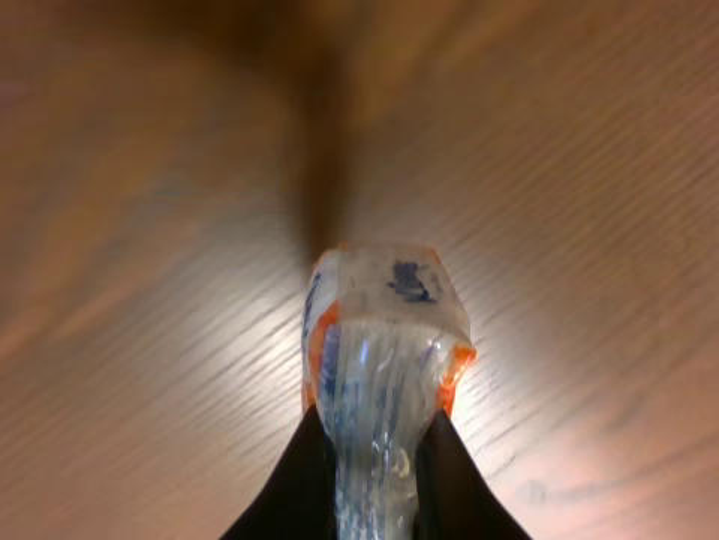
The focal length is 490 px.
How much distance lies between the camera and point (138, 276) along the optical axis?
156mm

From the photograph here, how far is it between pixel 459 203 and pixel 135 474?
15.9 centimetres

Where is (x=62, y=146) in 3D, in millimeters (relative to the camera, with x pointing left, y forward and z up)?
(84, 137, 35)

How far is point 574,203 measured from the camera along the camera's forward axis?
0.542 ft

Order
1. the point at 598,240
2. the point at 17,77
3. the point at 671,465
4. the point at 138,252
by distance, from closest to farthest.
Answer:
the point at 17,77 → the point at 138,252 → the point at 598,240 → the point at 671,465

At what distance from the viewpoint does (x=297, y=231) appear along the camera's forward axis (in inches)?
6.15

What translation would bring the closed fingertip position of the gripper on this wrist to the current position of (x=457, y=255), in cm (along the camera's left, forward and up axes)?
(-3.3, 7.3, 3.9)

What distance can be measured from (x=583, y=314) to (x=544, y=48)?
0.323 feet

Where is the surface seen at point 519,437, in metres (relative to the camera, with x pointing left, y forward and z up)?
(-0.069, 0.208, -0.072)

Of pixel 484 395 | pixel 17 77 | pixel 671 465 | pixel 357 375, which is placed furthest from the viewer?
pixel 671 465

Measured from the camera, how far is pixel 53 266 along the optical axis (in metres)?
0.15

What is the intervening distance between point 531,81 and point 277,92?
0.08 metres

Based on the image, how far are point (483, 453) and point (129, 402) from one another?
0.14 meters

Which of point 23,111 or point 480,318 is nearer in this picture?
point 23,111

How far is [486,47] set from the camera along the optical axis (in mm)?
140

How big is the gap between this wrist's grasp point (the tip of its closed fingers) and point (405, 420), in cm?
2.7

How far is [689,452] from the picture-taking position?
229 millimetres

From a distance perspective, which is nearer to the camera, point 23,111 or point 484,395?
point 23,111

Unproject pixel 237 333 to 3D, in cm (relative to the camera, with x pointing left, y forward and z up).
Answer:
(4.2, 16.9, -2.2)

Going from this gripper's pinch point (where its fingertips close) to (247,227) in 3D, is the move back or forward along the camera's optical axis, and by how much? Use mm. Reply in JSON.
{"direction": "forward", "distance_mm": 59}

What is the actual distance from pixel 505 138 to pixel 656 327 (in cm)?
10.6

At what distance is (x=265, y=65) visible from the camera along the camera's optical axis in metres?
0.14

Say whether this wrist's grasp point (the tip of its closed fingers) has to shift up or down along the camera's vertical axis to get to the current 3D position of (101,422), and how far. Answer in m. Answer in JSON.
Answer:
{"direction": "down", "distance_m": 0.021}

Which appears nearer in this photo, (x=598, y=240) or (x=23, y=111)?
(x=23, y=111)

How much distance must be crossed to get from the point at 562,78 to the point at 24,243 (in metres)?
0.17

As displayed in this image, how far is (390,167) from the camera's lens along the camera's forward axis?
15.2 cm

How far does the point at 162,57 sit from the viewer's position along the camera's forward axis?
0.13 metres
